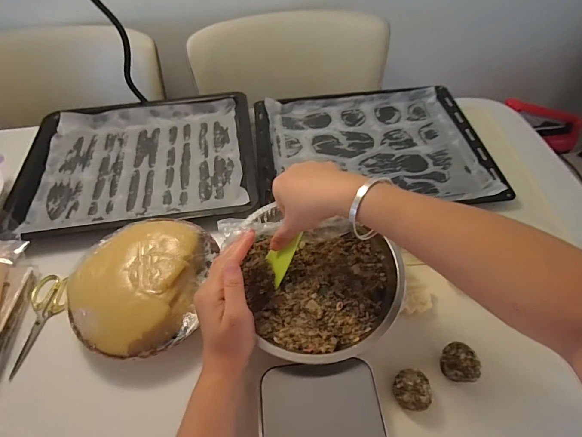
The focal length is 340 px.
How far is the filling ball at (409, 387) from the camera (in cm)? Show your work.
Endpoints: (411, 368), (411, 411)
Physical size: about 4.7 cm
Apparent size = 411 - 368 = 43 px
Distance = focal length * physical size / apparent size = 340 * 4.7 / 43 = 37.2 cm
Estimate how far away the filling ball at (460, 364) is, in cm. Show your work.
Endpoints: (439, 362), (480, 363)
Physical size: about 4.7 cm
Apparent size = sqrt((480 - 439)^2 + (363 - 362)^2) = 41 px
Distance = focal length * physical size / apparent size = 340 * 4.7 / 41 = 39.0 cm
